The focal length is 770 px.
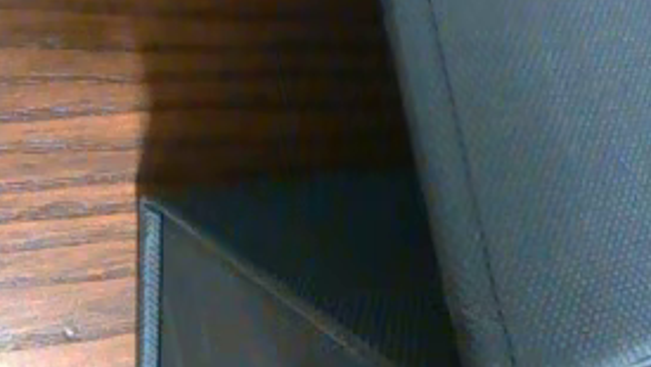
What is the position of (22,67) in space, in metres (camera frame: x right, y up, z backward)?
(-0.048, 0.018, -0.118)

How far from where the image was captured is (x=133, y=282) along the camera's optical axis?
140 mm

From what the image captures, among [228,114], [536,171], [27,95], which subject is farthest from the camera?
[228,114]

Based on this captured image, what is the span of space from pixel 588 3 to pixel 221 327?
0.226 ft

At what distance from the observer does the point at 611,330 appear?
0.08 m

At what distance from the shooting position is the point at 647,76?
0.09 meters

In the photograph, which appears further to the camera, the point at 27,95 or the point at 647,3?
the point at 27,95

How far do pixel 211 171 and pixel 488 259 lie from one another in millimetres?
80

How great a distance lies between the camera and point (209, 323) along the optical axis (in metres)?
0.12

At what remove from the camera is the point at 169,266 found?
0.13 meters

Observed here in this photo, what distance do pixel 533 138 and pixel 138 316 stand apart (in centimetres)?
8.9

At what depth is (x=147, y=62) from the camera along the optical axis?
0.13 m

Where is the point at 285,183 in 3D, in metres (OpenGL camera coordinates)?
(-0.008, 0.000, -0.150)

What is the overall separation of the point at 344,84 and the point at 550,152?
7.9cm

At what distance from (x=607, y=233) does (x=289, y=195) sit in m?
0.07

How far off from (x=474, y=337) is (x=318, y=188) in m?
0.08

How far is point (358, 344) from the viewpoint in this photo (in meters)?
0.09

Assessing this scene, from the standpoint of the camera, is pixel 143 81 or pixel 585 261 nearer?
pixel 585 261

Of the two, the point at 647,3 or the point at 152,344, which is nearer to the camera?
the point at 647,3

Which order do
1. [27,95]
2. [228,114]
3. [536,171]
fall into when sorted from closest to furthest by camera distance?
[536,171], [27,95], [228,114]

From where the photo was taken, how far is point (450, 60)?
0.252ft

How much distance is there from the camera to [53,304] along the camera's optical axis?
0.435 feet

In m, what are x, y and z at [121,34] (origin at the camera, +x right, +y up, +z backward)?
(-0.034, 0.025, -0.126)
